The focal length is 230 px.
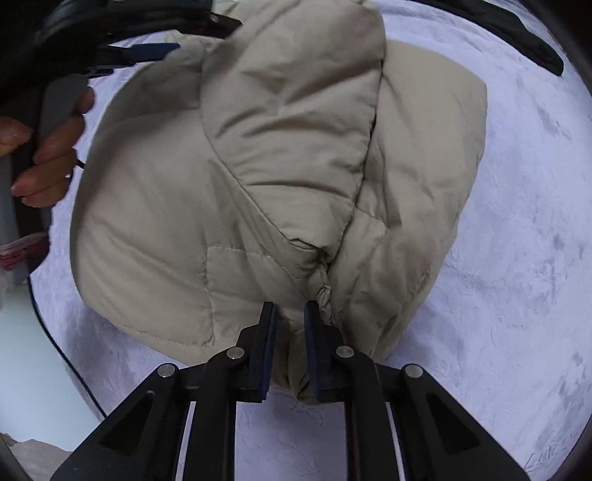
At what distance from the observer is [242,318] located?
0.117m

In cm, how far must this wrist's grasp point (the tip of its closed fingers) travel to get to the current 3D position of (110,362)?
24.7

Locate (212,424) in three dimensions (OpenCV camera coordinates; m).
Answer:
(-0.020, 0.045, 0.044)

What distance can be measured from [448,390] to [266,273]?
0.490ft

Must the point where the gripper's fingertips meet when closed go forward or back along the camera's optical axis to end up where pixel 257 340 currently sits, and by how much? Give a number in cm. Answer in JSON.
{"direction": "back", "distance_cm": 4.9}

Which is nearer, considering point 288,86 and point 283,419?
point 288,86

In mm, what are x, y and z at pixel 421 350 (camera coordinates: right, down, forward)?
(86, 64, 121)

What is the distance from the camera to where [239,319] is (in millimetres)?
117

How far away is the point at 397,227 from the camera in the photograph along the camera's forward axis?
0.098 metres

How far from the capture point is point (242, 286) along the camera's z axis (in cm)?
11.6

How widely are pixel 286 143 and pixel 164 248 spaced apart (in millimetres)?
86

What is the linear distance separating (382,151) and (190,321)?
0.464ft

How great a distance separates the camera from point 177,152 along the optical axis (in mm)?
107

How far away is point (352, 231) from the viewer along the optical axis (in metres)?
0.116

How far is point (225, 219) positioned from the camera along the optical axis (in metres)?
0.112

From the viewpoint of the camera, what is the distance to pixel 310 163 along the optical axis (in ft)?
0.345

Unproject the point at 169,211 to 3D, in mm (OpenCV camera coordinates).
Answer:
(-66, -22, 110)

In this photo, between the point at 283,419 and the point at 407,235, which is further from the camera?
the point at 283,419

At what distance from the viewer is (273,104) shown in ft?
0.337

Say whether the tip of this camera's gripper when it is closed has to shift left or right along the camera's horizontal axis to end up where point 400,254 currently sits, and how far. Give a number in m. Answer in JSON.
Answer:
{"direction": "right", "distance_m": 0.048}

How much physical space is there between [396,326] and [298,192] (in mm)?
80

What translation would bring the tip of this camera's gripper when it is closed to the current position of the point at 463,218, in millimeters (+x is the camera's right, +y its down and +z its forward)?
(125, -61, 0)

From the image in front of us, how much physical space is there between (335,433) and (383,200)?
145 mm

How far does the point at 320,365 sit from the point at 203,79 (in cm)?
16.4
